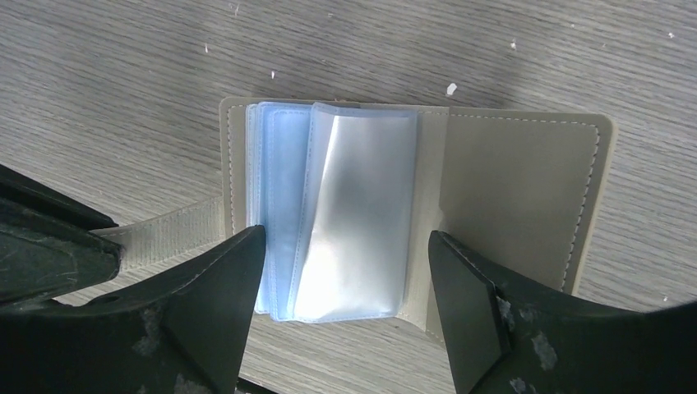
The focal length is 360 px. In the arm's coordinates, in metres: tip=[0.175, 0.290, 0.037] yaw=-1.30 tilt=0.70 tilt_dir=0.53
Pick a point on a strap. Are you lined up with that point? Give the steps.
Strap: at (164, 242)
Spot straight below the gripper: (343, 238)
Gap right in the image ≈ -0.064 m
Gap up in the image ≈ 0.002 m
Image right, in the arm's axes = (cos(yaw), sin(yaw)) = (cos(-1.30), sin(-1.30)) = (0.267, -0.964)
Image up, in the arm's axes = (-sin(yaw), cos(yaw)) = (0.964, 0.267)
Move = gap right · image right + gap up · image up = -0.064 · (0.267, -0.964) + 0.002 · (0.964, 0.267) = (-0.015, 0.062) m
Goal = tip + move = (0.175, 0.290) + (-0.015, 0.062) = (0.160, 0.352) m
Distance to move = √((-0.015)² + 0.062²) = 0.064 m
Lined up (within 0.02 m)? 0.064 ≥ 0.02, so no
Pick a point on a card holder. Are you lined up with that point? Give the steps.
Card holder: at (510, 189)
Spot straight below the gripper: (343, 238)
Gap right in the image ≈ 0.060 m
Gap up in the image ≈ 0.026 m
Image right, in the arm's axes = (cos(yaw), sin(yaw)) = (cos(-1.30), sin(-1.30)) = (0.267, -0.964)
Image up, in the arm's axes = (-sin(yaw), cos(yaw)) = (0.964, 0.267)
Move = gap right · image right + gap up · image up = 0.060 · (0.267, -0.964) + 0.026 · (0.964, 0.267) = (0.041, -0.051) m
Goal = tip + move = (0.175, 0.290) + (0.041, -0.051) = (0.216, 0.239) m
Distance to move = √(0.041² + (-0.051)²) = 0.065 m
Lined up (within 0.02 m)? 0.065 ≥ 0.02, so no
